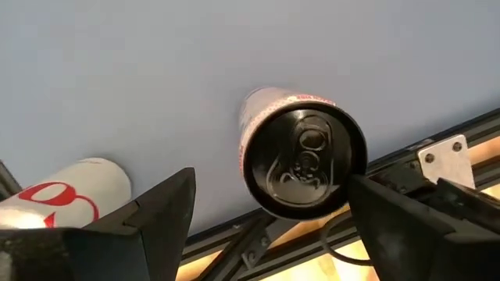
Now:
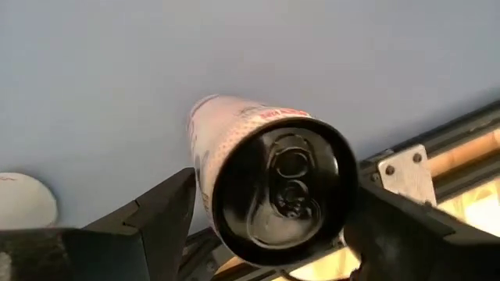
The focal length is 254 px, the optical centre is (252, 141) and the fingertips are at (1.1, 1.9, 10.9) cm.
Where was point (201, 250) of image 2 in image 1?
[255, 228]
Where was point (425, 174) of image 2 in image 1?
[464, 162]
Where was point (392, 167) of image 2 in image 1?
[432, 155]
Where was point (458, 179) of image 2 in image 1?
[497, 168]
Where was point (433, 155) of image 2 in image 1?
[474, 144]
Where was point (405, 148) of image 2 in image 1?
[445, 137]
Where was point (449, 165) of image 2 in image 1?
[489, 154]
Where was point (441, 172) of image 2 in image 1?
[480, 161]
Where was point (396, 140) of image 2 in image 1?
[435, 130]
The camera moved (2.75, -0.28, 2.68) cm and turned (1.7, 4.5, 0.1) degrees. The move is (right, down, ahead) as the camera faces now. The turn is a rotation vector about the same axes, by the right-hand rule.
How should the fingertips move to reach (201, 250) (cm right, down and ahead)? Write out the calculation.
Match in image 1: (255, 228)
Lens distortion: small
With the camera's turn undone = (255, 228) rotated by (-1.7, -4.5, -0.1) degrees = (235, 237)
Shift in x = 235 - 201 = 34 px
Pixels from centre = 235 - 252 = -17 px
Depth = (focal length × move right - pixels from centre × move ahead) / shift = (254 × 2.75 - (-17) × 2.68) / 34 = (698.5 - (-45.56)) / 34 = 744.06 / 34 = 21.9 cm
Right of the camera = (x - centre x) × depth / focal length = (201 - 252) × 21.9 / 254 = -4.4 cm
Down from the camera = (y - centre y) × depth / focal length = (250 - 141) × 21.9 / 254 = 9.4 cm
Offset = (right, down, depth) - fingertips = (-4.4, 9.4, 21.9) - (1.1, 1.9, 10.9) = (-5.5, 7.5, 11.0) cm
Is that point where the fingertips would close? no
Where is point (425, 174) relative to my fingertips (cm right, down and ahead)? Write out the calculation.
Match in image 1: (464, 162)
Lens distortion: small
With the camera's turn undone = (464, 162) rotated by (-1.7, -4.5, -0.1) degrees = (433, 168)
Shift in x = 433 - 425 = 8 px, too small to triangulate
Estimated depth ≈ 23.7 cm
Right of the camera ≈ 16.3 cm
Down from the camera ≈ 3.1 cm
Offset = (right, down, depth) - fingertips = (16.3, 3.1, 23.7) - (1.1, 1.9, 10.9) = (15.2, 1.2, 12.8) cm
Is that point where the fingertips would close? no
